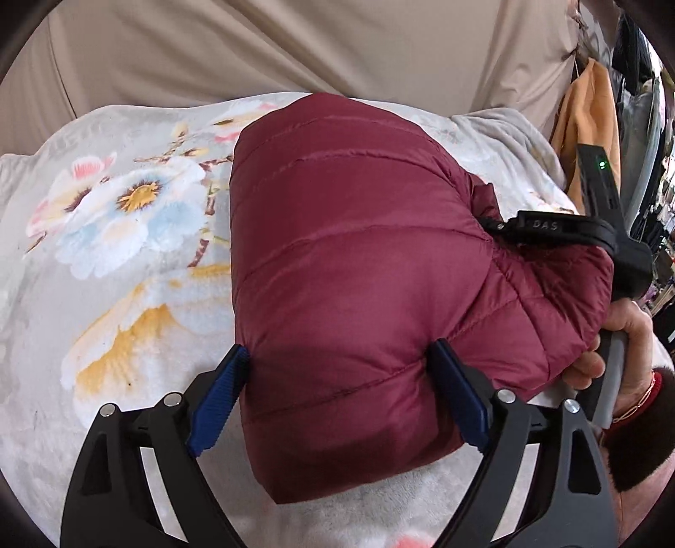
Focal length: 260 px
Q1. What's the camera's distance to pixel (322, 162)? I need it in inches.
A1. Around 5.4 inches.

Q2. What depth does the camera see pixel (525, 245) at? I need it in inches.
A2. It's 6.9 inches away.

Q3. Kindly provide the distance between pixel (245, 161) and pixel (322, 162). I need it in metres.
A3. The distance is about 0.072 metres.

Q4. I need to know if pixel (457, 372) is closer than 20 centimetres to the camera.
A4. Yes

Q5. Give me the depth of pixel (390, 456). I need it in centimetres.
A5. Maybe 8.1 centimetres.

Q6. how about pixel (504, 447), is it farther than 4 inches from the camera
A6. No

